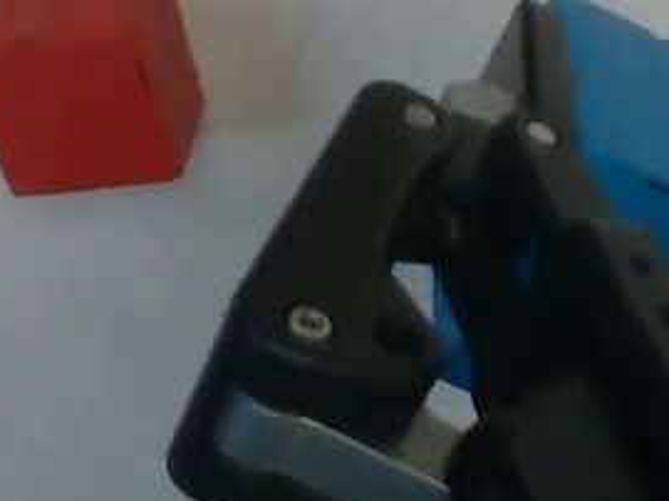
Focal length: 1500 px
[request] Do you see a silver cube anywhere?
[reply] Nope.
